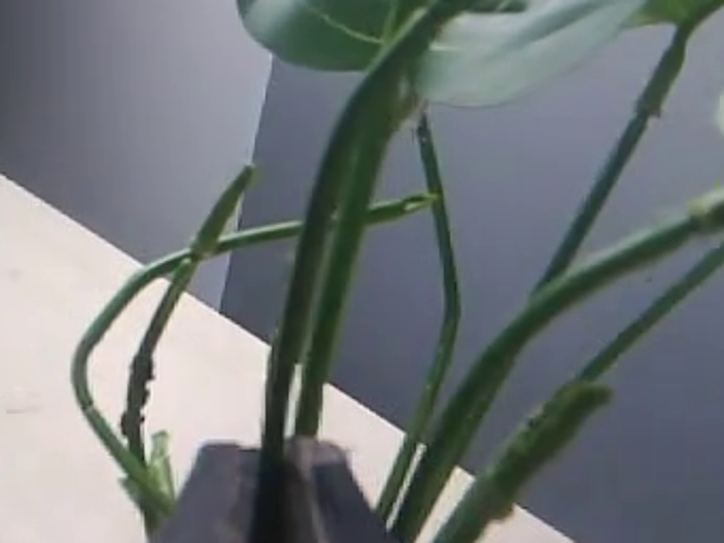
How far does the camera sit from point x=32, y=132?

1.445 metres.

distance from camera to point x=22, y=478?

0.409 metres.

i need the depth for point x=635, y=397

0.752 metres.

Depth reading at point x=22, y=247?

0.650 metres.

